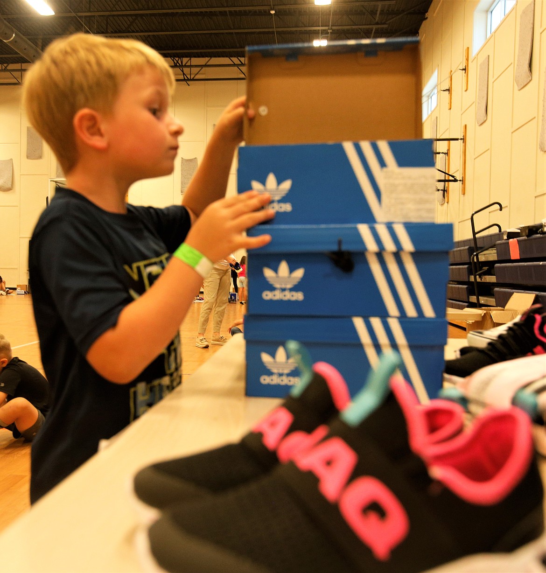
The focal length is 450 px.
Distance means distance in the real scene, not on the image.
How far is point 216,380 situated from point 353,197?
0.40 meters

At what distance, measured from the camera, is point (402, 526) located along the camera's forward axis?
283mm

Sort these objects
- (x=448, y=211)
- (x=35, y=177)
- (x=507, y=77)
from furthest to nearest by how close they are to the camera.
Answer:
(x=35, y=177) → (x=448, y=211) → (x=507, y=77)

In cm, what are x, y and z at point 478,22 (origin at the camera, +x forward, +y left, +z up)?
(553, -250, 322)

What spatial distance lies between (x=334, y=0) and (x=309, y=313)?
329 inches

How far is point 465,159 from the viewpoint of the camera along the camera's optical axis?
5.89 m

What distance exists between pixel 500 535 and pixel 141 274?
62 centimetres

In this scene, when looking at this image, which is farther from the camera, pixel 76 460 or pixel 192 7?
pixel 192 7

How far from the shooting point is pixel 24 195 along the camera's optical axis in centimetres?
1070

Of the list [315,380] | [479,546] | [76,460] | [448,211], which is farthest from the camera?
[448,211]

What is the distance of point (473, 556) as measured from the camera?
281 mm

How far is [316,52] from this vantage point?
0.79m

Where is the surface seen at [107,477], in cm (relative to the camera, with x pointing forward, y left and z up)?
(44, 16, -18)

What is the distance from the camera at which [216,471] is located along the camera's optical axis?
38cm

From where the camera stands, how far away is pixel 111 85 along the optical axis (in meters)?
0.70

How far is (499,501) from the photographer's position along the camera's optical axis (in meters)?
0.28

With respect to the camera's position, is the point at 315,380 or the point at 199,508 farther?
the point at 315,380

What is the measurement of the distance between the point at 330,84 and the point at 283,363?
49 centimetres

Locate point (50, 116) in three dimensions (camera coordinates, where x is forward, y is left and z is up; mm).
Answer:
(727, 357, 272)

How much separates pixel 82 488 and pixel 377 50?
0.77 meters

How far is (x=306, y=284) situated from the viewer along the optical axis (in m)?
0.69

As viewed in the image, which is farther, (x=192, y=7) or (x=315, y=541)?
(x=192, y=7)

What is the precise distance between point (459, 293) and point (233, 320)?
117 inches
